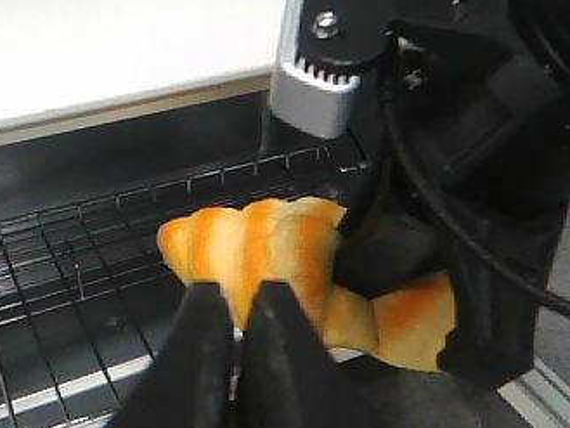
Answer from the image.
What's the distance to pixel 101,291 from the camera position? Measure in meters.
It's about 0.522 meters away.
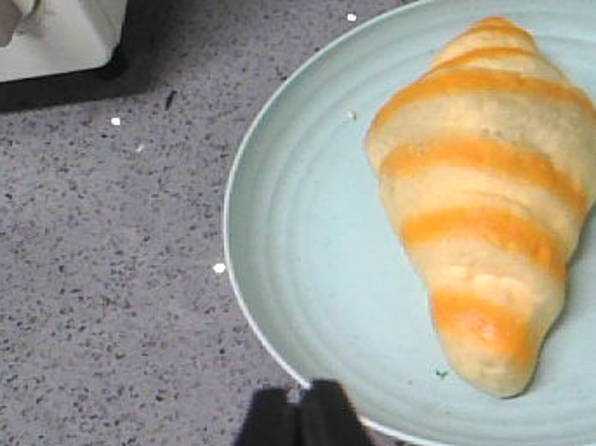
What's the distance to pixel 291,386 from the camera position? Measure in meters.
It's about 0.298 meters away.
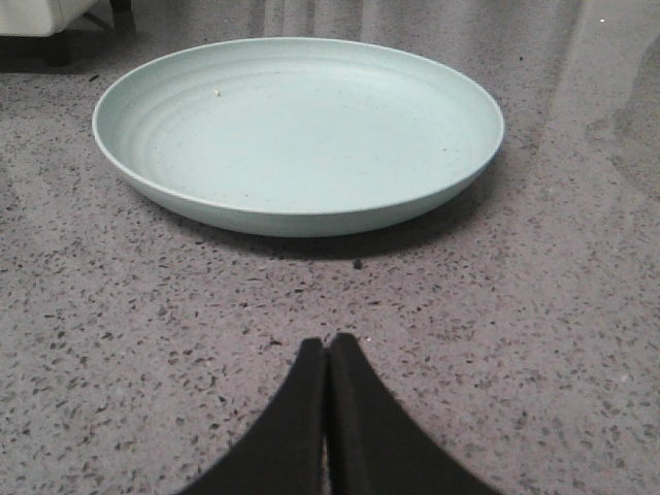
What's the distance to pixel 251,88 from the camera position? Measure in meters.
It's about 0.327 meters away.
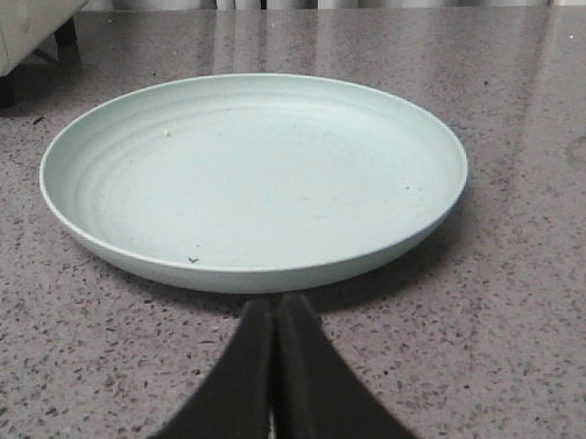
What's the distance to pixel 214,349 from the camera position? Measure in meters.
It's about 0.205 meters away.
